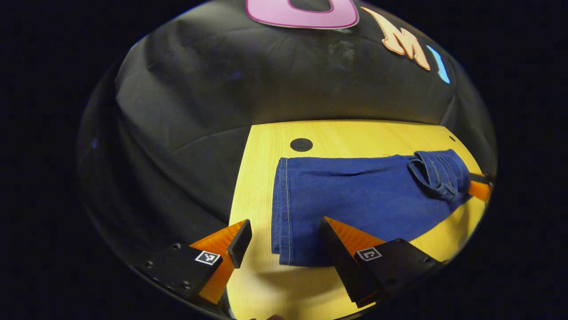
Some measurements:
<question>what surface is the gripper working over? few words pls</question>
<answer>Light yellowish wood tabletop</answer>
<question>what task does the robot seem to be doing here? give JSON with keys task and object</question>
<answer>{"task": "folding or handling a garment", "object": "blue denim garment, likely jeans"}</answer>
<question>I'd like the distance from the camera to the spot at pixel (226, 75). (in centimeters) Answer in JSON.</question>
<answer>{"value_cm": 26.8}</answer>
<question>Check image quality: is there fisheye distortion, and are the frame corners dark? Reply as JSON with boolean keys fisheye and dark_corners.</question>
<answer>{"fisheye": true, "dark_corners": true}</answer>
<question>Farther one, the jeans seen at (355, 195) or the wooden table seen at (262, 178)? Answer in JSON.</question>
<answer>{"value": "wooden table"}</answer>
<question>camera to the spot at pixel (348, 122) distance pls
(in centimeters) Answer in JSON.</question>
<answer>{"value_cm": 41.2}</answer>
